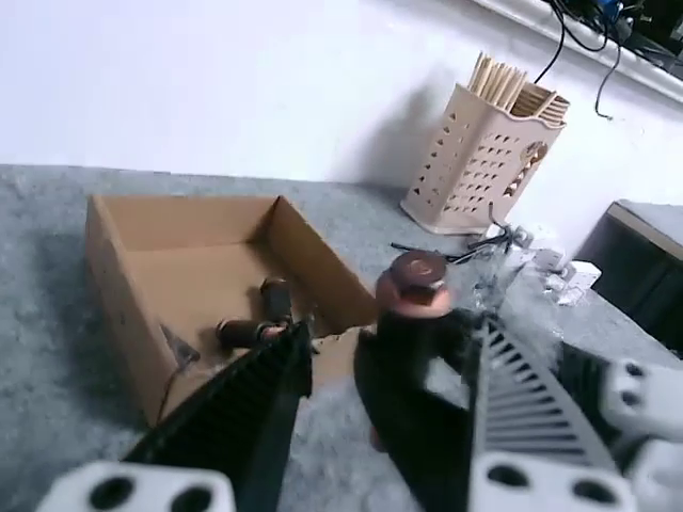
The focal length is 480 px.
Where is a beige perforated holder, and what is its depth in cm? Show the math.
Pixel: (482, 161)
Opposite edges: (450, 233), (507, 113)
Span in pixels = sqrt((507 - 450)^2 + (233 - 113)^2) = 133 px
True span: about 15.3 cm
Depth = focal length * true span / span in pixels = 480 * 15.3 / 133 = 55.2 cm
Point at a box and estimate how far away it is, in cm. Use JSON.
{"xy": [128, 267], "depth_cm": 28.0}
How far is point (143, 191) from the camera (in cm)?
44.4
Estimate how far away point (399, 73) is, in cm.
57.4
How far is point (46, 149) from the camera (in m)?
0.43
